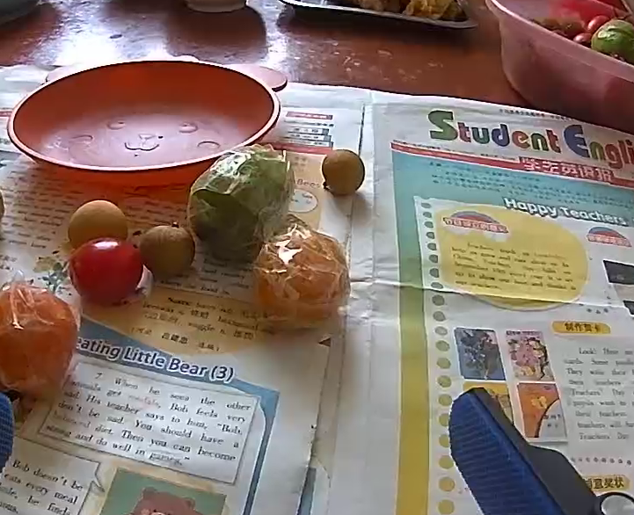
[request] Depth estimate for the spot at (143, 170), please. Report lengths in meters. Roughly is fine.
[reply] 0.24 meters
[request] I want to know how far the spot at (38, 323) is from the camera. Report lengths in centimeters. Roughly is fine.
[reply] 16 centimeters
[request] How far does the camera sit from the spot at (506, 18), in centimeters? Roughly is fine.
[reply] 35 centimeters
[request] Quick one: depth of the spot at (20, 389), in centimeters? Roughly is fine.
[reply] 16 centimeters
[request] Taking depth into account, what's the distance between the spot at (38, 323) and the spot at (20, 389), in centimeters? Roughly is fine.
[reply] 3 centimeters
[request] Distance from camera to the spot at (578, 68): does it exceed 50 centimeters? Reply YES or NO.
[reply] NO
